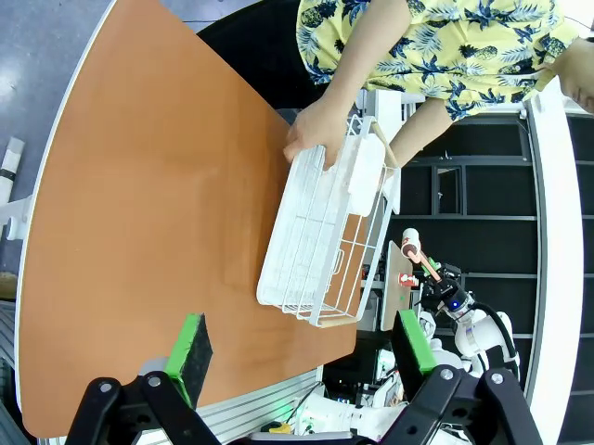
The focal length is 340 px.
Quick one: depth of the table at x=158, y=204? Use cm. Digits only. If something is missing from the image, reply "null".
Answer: 43.4
